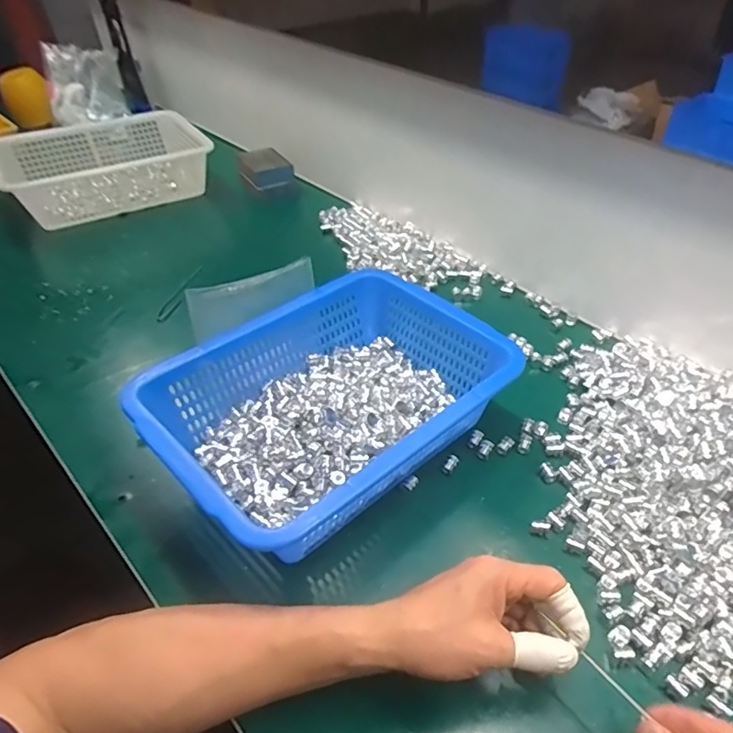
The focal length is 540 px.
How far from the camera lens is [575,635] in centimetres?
33.0

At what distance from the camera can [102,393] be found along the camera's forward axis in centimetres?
61.4

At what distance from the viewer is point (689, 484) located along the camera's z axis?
439 mm

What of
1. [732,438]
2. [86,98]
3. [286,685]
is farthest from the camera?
[86,98]

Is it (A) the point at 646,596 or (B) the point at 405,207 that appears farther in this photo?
(B) the point at 405,207

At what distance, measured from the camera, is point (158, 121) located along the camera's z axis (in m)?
1.104

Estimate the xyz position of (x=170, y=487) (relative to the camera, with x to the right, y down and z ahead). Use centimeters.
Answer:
(-18.1, 11.3, 51.5)

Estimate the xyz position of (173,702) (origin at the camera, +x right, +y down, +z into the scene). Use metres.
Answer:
(-0.115, 0.202, 0.322)

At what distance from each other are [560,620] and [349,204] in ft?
2.580

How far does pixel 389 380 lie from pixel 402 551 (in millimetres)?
185

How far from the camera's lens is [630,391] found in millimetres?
546

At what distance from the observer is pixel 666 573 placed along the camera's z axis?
40.3 centimetres

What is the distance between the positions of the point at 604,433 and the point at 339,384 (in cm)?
27.0

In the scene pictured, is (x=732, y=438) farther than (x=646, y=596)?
Yes

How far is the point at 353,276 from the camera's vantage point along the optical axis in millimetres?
586

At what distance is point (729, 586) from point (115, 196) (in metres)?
0.989

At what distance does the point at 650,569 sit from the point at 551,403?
205 millimetres

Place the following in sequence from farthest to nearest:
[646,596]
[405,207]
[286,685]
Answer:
[405,207] → [646,596] → [286,685]

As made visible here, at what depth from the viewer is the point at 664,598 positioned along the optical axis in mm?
390

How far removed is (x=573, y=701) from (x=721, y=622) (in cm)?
12.6

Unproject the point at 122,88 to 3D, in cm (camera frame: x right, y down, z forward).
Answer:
(-53.0, -60.7, 130.2)

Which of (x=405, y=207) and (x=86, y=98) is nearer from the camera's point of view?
(x=405, y=207)

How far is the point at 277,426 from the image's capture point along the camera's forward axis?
51.0 centimetres
